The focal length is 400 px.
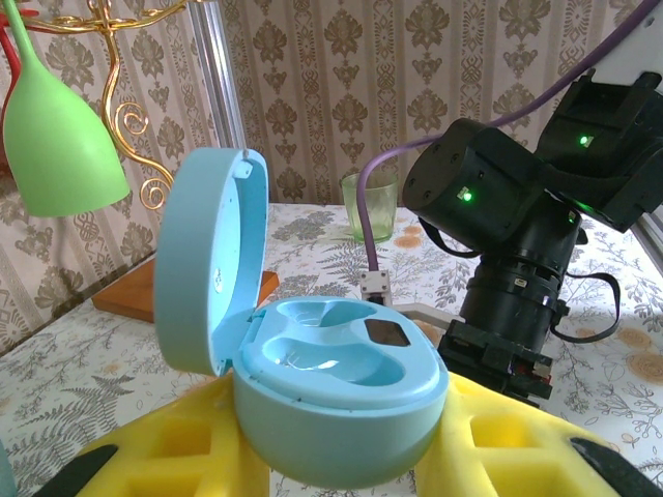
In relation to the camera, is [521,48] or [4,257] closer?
[4,257]

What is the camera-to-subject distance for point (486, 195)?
240 millimetres

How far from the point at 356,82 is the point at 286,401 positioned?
2.374 ft

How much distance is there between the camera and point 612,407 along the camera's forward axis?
0.315 meters

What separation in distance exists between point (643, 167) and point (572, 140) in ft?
0.152

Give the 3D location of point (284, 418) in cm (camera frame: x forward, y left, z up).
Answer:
(6.1, 0.8, -2.6)

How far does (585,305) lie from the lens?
42.9cm

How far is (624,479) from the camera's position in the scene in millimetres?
57

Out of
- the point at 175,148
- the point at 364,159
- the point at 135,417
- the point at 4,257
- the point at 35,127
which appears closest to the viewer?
the point at 35,127

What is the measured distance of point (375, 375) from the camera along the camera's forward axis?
7.7 cm

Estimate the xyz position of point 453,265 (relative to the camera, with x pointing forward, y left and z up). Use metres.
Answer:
(0.532, -0.156, -0.022)

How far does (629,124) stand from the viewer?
229 mm

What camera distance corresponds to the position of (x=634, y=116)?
0.228m

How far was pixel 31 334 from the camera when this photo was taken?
0.500 m

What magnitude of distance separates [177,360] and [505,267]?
9.23 inches

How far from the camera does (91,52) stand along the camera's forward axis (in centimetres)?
55.2

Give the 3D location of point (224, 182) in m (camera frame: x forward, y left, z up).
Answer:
(0.076, 0.021, 0.012)

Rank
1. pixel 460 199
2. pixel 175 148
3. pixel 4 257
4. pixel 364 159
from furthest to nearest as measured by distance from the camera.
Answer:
pixel 364 159 → pixel 175 148 → pixel 4 257 → pixel 460 199

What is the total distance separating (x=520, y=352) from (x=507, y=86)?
0.543 m

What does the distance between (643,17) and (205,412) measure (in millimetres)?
320

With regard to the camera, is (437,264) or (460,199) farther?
(437,264)

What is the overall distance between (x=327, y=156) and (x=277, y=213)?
151mm

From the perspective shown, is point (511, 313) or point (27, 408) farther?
point (27, 408)
